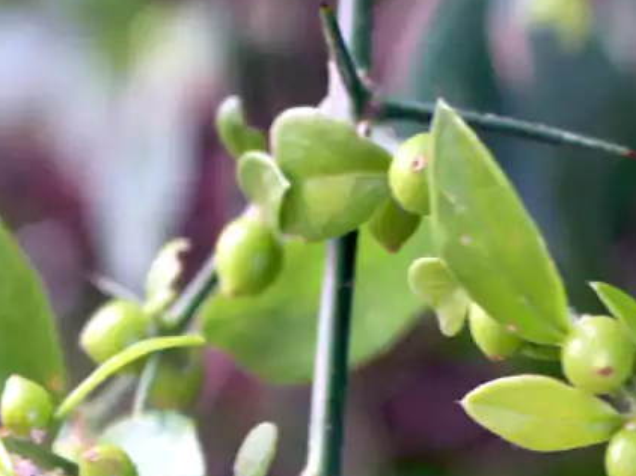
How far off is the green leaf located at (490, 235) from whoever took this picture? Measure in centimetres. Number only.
13
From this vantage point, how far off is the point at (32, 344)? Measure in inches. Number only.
7
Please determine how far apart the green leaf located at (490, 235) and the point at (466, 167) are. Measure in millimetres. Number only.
5
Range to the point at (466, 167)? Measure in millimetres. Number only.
127
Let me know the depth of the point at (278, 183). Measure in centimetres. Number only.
14
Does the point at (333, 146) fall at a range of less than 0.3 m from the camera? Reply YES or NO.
YES
